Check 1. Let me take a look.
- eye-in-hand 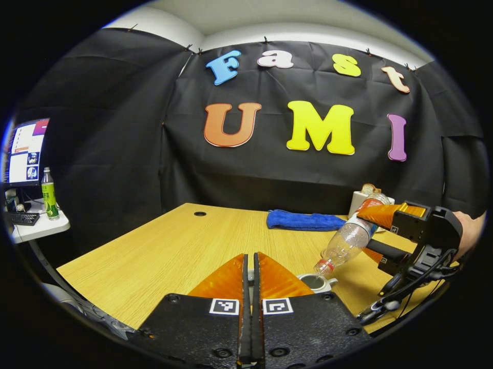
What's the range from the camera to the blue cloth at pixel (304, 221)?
Looks like 58.0 cm.
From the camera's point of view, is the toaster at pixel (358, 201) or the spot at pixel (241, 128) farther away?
the spot at pixel (241, 128)
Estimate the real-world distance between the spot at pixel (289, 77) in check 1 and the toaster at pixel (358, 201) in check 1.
About 81.3 cm apart.
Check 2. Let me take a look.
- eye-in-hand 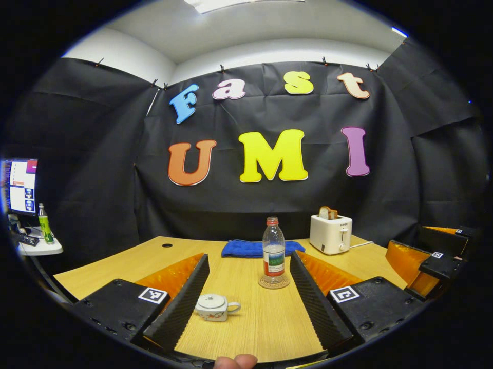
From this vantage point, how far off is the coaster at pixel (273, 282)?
About 36.0 cm.
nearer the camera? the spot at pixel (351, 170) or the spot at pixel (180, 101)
Going with the spot at pixel (351, 170).
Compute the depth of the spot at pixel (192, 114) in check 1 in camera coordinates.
Somewhere near 81.7 cm.
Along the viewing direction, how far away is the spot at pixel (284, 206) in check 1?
The depth is 75.1 cm.
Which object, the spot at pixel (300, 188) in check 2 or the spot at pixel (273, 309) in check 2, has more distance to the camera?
The spot at pixel (300, 188) in check 2 is the farther one.
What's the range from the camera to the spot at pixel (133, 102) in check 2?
About 81.4 cm from the camera.
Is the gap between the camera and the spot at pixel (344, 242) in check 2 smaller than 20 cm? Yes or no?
No
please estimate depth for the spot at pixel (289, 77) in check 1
I'd say 71.2 cm.
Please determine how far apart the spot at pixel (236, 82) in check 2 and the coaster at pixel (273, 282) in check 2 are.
About 124.5 cm.
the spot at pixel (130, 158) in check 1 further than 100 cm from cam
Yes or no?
No
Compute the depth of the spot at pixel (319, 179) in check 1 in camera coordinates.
Its depth is about 69.5 cm.
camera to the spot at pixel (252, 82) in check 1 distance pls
Depth: 77.4 cm.
